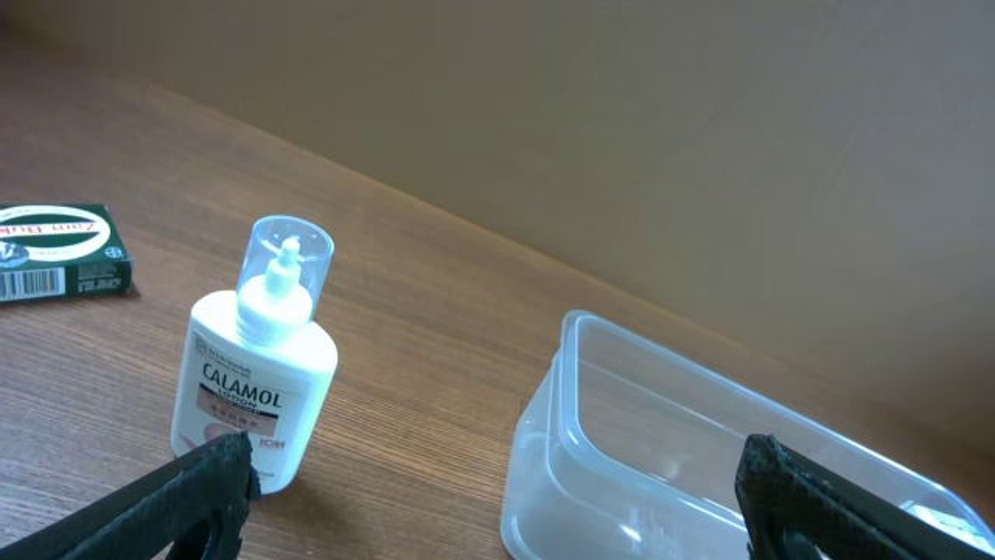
Projected onto the approach axis, the distance from the fingertips to the small green box at (64, 255) comes to 18 centimeters.
Measured along the approach axis, the fingertips are short of the container at (638, 422) by 21 centimeters.
Only counting the approach direction, the small white Calamol bottle at (260, 355) is forward of the fingertip plane by 9 centimeters.
Centering the tool tip on the small green box at (64, 255) calls for a sideways translation of 24 centimeters left.
